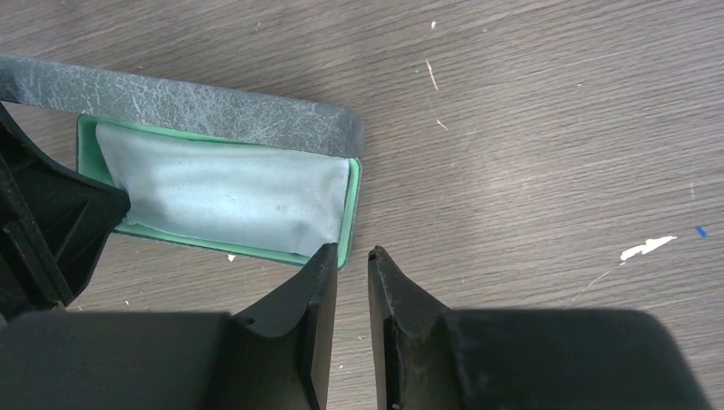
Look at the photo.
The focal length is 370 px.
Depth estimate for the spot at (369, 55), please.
I'd say 19.6 cm.
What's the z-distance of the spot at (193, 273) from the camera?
It's 22.9 cm away.
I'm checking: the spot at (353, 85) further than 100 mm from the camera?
yes
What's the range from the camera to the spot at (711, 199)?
Maybe 19.2 cm.
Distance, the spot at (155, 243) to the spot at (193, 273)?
3.0 cm or so.
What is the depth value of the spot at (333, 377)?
23.3 cm.
